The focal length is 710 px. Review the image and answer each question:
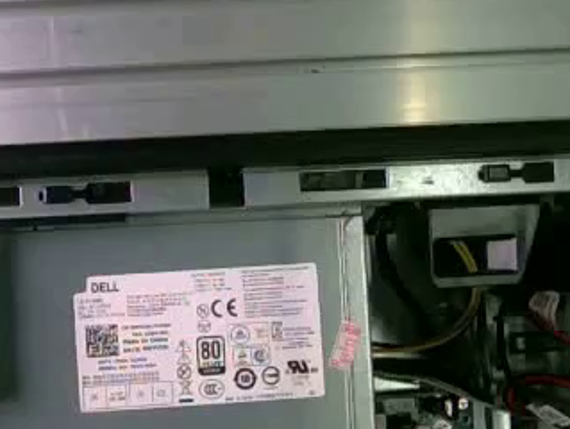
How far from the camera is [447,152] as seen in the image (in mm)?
228

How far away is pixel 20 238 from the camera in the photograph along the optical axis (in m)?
0.213

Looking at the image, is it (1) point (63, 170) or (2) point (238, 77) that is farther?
(2) point (238, 77)

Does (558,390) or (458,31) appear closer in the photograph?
(558,390)

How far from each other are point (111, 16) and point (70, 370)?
0.227 m

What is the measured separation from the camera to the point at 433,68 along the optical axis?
0.404 metres

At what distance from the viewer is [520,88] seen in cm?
41.1

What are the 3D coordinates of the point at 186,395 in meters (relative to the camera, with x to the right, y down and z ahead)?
(-0.031, 0.057, 0.219)

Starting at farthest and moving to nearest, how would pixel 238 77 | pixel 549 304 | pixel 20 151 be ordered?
pixel 238 77 → pixel 549 304 → pixel 20 151

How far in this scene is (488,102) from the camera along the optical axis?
0.407 m

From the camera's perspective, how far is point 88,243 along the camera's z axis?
217 mm

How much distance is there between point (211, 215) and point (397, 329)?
0.195m

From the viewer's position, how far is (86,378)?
21.4 centimetres

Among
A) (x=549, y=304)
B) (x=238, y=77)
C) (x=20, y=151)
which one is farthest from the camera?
(x=238, y=77)

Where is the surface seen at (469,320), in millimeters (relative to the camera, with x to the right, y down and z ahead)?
(96, 57, 392)

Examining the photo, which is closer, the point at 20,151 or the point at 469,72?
the point at 20,151

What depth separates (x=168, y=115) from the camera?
378 millimetres

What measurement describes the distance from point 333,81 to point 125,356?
225 millimetres

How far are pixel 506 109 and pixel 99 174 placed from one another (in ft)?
0.879

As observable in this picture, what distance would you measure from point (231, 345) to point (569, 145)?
0.122 metres

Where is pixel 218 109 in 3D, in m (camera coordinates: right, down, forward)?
(-0.036, -0.056, 0.382)

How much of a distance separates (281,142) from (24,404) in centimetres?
11.4

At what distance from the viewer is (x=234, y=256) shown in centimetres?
22.4
